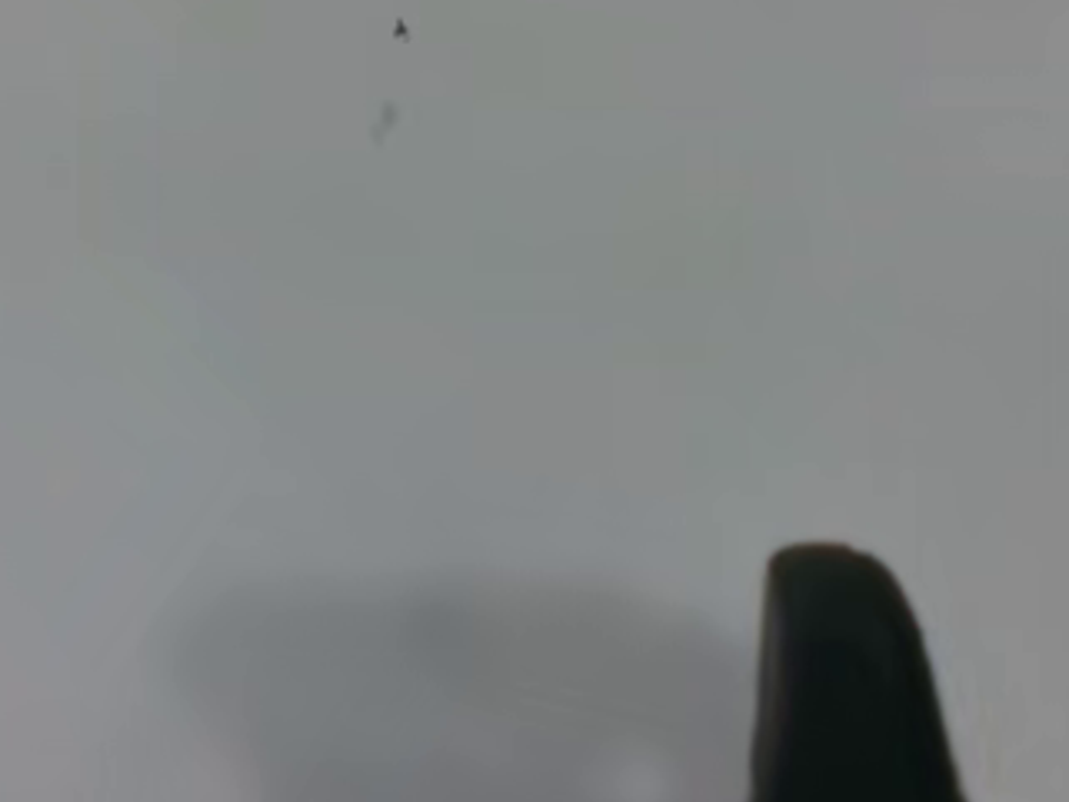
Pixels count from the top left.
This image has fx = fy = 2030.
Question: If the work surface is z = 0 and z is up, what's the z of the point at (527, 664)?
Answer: ~0 millimetres.

